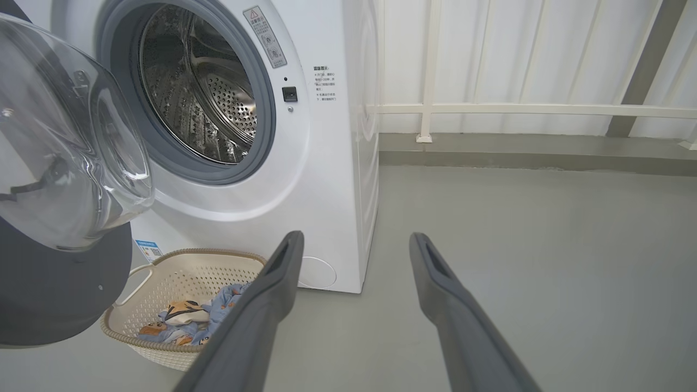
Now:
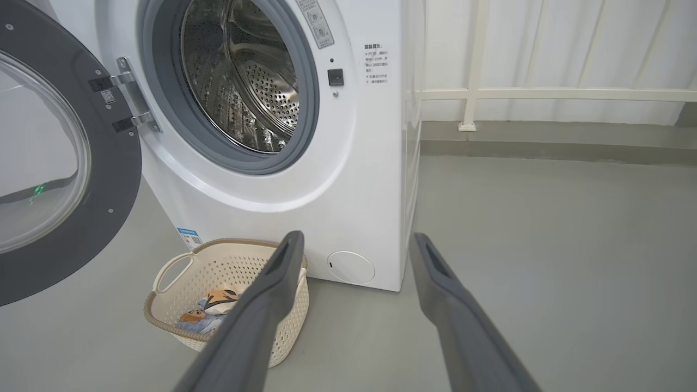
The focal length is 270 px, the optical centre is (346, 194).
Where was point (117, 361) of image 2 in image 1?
[72, 379]
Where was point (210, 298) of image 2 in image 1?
[171, 309]
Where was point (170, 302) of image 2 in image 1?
[128, 316]
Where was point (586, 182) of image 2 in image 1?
[529, 187]
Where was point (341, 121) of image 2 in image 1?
[296, 133]
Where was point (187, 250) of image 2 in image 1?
[146, 262]
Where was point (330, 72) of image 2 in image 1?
[284, 89]
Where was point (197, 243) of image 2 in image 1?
[156, 254]
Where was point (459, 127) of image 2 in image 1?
[417, 139]
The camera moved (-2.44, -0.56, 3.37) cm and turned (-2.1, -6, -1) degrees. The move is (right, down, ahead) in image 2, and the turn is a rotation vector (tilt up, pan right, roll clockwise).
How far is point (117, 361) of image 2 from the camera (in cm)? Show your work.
Match in image 1: (72, 379)
Lens distortion: too large to triangulate
Depth by eye ≈ 52.2 cm
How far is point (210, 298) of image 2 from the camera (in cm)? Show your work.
Match in image 1: (171, 309)
Lens distortion: small
Corrected for the turn = (171, 309) rotated by (2.1, 6, 1) degrees = (209, 289)
Shift in y = 289 − 298 = -9 px, too small to triangulate
Depth by eye ≈ 53.3 cm
